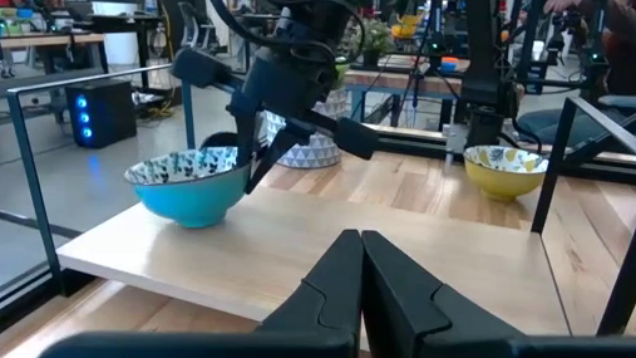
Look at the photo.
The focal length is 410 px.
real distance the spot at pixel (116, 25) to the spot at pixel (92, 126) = 118.2 centimeters
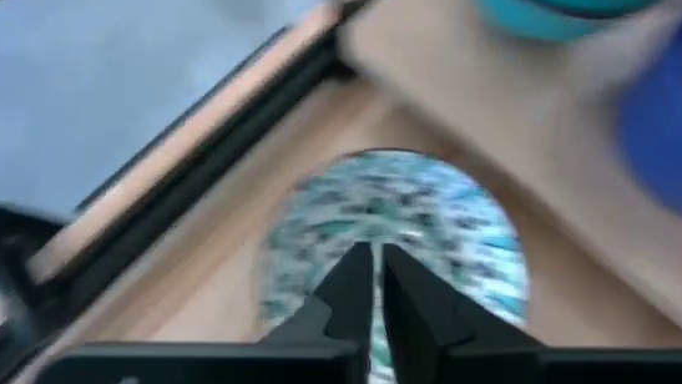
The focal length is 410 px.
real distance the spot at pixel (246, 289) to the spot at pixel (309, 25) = 17.4 centimeters
